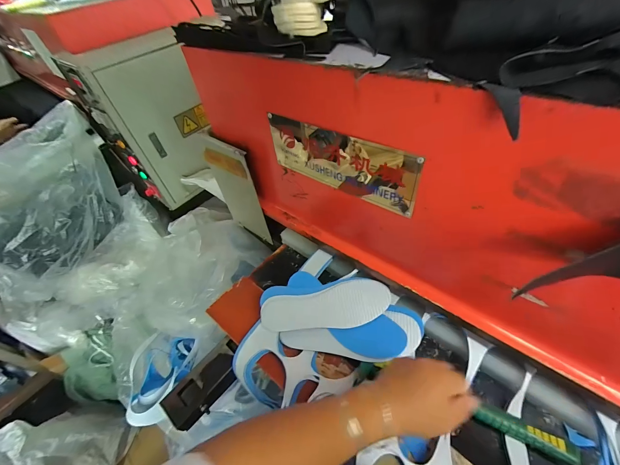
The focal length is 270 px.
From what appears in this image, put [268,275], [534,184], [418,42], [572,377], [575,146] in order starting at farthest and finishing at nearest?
[268,275] → [572,377] → [418,42] → [534,184] → [575,146]

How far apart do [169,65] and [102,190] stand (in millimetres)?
564

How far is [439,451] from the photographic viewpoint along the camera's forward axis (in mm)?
353

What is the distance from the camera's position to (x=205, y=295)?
649 millimetres

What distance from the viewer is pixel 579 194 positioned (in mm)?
245

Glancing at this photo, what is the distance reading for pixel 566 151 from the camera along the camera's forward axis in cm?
23.2

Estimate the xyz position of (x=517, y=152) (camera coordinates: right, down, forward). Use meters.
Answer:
(0.199, -0.077, 0.255)

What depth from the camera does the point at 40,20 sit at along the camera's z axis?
0.923m

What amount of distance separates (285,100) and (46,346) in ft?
3.597

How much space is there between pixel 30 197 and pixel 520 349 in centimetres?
136.7

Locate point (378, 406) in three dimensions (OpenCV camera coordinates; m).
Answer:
(0.076, 0.192, 0.294)

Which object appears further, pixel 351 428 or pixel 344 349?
pixel 344 349

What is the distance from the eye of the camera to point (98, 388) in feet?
3.421

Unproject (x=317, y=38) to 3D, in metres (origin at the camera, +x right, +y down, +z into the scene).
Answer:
(0.011, -0.272, 0.372)

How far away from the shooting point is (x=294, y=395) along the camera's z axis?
43.7 centimetres

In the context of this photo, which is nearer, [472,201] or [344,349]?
[472,201]

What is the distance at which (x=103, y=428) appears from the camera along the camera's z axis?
105.1 cm

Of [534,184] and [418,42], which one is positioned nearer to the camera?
[534,184]

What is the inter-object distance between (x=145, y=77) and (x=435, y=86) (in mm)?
827

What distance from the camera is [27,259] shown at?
37.23 inches

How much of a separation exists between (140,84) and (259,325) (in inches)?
29.73

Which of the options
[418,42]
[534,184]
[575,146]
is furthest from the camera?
[418,42]

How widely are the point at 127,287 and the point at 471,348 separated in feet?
3.584
